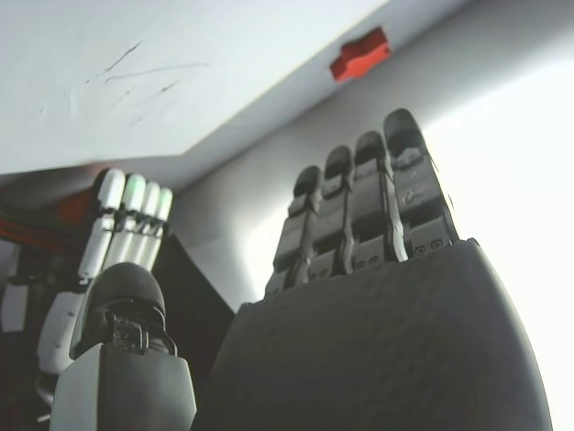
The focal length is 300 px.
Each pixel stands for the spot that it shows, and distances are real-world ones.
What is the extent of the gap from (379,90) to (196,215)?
1.173 feet

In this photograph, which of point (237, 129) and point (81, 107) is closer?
point (81, 107)

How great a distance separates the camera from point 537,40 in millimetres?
294

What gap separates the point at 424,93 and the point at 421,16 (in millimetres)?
84

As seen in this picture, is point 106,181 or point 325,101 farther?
point 325,101

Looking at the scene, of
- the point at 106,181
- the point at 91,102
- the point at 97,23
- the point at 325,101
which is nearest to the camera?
the point at 97,23

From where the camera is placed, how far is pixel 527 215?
33.7 centimetres

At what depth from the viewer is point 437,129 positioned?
355 mm

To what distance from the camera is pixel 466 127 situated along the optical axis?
341 millimetres

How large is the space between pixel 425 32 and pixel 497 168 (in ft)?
0.569

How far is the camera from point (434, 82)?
345 millimetres

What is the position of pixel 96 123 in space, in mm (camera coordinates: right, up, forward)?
(-123, 59, 205)

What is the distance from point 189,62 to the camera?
7.41 inches

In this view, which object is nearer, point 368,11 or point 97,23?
point 97,23

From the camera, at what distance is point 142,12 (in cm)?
13.8

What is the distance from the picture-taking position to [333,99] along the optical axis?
1.324 ft

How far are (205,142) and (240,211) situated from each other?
0.562ft

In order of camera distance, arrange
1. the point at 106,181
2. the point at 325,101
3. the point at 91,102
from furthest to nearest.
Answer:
1. the point at 325,101
2. the point at 106,181
3. the point at 91,102

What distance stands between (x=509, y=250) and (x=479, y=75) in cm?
20.9

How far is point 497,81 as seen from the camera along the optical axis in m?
0.317

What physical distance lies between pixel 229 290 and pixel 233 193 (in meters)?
0.190

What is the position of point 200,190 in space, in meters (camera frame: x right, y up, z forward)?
(-0.148, 0.043, 0.531)

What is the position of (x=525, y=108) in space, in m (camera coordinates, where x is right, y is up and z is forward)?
(0.255, 0.115, 0.311)
